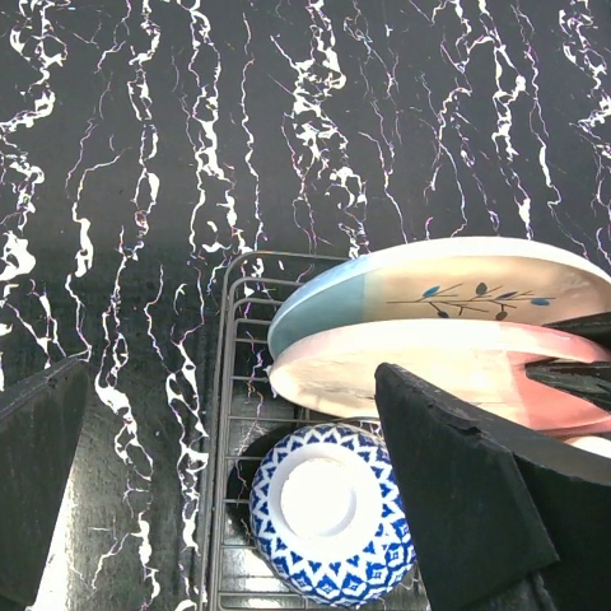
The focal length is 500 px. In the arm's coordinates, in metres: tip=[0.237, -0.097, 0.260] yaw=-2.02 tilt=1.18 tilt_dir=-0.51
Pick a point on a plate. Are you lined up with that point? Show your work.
Plate: at (483, 279)
Spot straight below the gripper: (185, 432)
Offset right in the image ~ 0.143 m
Offset up in the image ~ 0.070 m
Image right, in the arm's axes = (cos(yaw), sin(yaw)) = (cos(-2.02), sin(-2.02)) = (-0.434, -0.901)
Image up, in the arm's axes = (-sin(yaw), cos(yaw)) = (0.901, -0.434)
Move = offset right * image right + offset up * image up = 0.143 * (-0.434, -0.901) + 0.070 * (0.901, -0.434) = (0.001, -0.159) m
Target = tip + move = (0.237, -0.097) + (0.001, -0.159) = (0.238, -0.256) m
Length of the move = sqrt(0.001**2 + (-0.159)**2) = 0.159 m
Lined up (within 0.02 m)? 0.159 >= 0.02, so no
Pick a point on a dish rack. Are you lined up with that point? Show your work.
Dish rack: at (251, 419)
Spot straight below the gripper: (185, 432)
Offset right in the image ~ 0.051 m
Offset up in the image ~ 0.011 m
Image right, in the arm's axes = (cos(yaw), sin(yaw)) = (cos(-2.02), sin(-2.02)) = (-0.434, -0.901)
Image up, in the arm's axes = (-sin(yaw), cos(yaw)) = (0.901, -0.434)
Move = offset right * image right + offset up * image up = 0.051 * (-0.434, -0.901) + 0.011 * (0.901, -0.434) = (-0.012, -0.051) m
Target = tip + move = (0.237, -0.097) + (-0.012, -0.051) = (0.225, -0.148) m
Length of the move = sqrt((-0.012)**2 + (-0.051)**2) = 0.052 m
Lined up (within 0.02 m)? 0.052 >= 0.02, so no
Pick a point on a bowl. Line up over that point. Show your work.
Bowl: at (330, 525)
Spot straight below the gripper: (185, 432)
Offset right in the image ~ 0.080 m
Offset up in the image ~ -0.057 m
Image right, in the arm's axes = (cos(yaw), sin(yaw)) = (cos(-2.02), sin(-2.02)) = (-0.434, -0.901)
Image up, in the arm's axes = (-sin(yaw), cos(yaw)) = (0.901, -0.434)
Move = offset right * image right + offset up * image up = 0.080 * (-0.434, -0.901) + (-0.057) * (0.901, -0.434) = (-0.086, -0.047) m
Target = tip + move = (0.237, -0.097) + (-0.086, -0.047) = (0.151, -0.144) m
Length of the move = sqrt((-0.086)**2 + (-0.047)**2) = 0.098 m
Already lined up (within 0.02 m)? 0.098 >= 0.02, so no
